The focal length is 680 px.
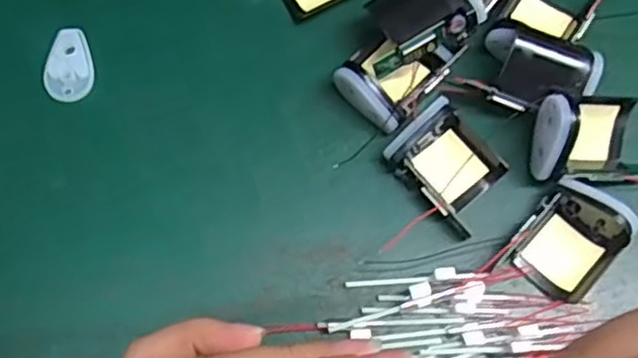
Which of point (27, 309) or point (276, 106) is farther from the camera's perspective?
point (276, 106)

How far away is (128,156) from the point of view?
0.300 m

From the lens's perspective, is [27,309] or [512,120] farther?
[512,120]

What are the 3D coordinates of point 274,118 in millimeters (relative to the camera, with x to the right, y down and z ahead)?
(-21, -27, 308)

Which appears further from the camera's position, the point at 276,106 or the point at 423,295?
the point at 276,106

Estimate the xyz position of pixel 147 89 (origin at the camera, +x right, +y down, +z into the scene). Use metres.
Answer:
(-0.080, -0.041, 0.312)

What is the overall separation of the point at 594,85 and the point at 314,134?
12.0cm

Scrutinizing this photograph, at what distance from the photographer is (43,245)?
0.287 m

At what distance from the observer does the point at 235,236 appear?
29.3cm

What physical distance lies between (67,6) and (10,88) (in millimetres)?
48

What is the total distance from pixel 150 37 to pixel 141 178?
70 millimetres

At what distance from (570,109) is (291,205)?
0.120m

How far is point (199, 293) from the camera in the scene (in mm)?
285

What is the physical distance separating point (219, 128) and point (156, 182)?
0.122ft

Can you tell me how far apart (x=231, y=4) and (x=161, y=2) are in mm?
34

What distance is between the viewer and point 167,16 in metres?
0.324

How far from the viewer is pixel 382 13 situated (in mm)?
299

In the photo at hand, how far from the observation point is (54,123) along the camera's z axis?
11.90 inches

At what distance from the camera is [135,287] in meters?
0.282

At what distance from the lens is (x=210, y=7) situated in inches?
12.84

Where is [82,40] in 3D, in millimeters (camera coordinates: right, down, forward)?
(-112, -65, 315)
